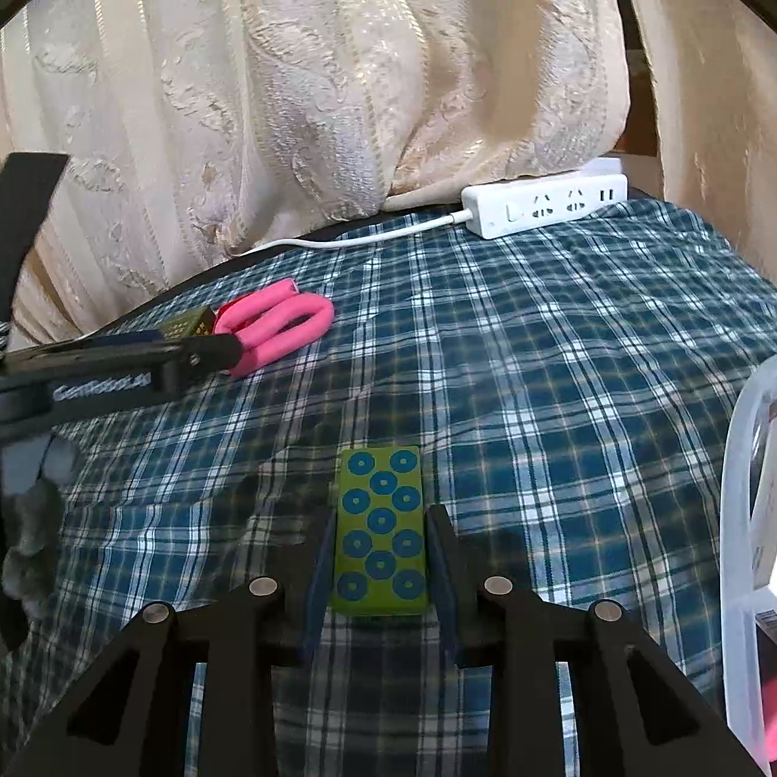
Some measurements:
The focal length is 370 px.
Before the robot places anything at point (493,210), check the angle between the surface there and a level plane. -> 87°
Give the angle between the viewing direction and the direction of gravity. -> 48°
